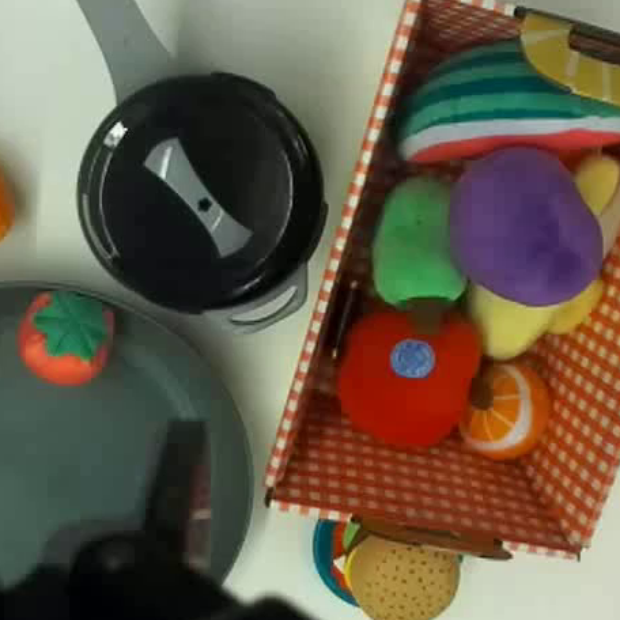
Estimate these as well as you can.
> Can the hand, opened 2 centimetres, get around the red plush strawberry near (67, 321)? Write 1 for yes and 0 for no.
0
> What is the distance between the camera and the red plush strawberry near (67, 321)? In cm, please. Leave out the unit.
52.4
